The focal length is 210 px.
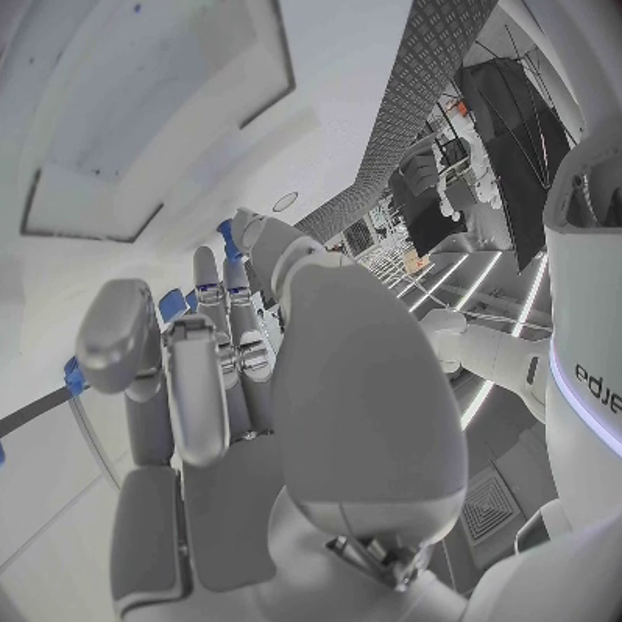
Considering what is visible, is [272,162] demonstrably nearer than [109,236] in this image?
No

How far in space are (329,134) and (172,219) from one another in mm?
90

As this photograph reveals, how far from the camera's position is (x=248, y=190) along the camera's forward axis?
10.1 centimetres

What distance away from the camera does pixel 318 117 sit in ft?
0.28

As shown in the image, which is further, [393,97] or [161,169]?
[393,97]

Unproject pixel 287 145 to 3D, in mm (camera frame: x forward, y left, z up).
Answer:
(89, 10, 64)

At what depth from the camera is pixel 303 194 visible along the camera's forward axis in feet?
0.52

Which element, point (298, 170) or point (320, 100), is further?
point (298, 170)

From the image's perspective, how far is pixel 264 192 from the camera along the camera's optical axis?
0.11 m

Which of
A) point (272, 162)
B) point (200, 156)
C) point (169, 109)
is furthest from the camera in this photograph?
point (272, 162)

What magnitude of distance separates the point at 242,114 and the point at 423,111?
0.18m

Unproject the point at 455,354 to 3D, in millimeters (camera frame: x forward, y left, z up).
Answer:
(416, -333, -80)

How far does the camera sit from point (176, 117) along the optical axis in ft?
0.11

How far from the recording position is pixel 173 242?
0.09m

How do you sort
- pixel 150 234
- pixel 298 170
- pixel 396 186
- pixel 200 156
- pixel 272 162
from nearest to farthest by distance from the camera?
1. pixel 200 156
2. pixel 150 234
3. pixel 272 162
4. pixel 298 170
5. pixel 396 186

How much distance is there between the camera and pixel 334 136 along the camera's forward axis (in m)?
0.11

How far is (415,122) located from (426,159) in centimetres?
183.9

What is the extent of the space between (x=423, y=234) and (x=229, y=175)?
316.1 cm

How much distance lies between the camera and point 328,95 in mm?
74

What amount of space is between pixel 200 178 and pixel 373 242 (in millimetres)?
2474

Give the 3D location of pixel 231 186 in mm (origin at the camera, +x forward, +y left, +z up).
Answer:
(86, 36, 47)

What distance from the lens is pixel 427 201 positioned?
8.444 ft

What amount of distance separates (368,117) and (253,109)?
0.10m
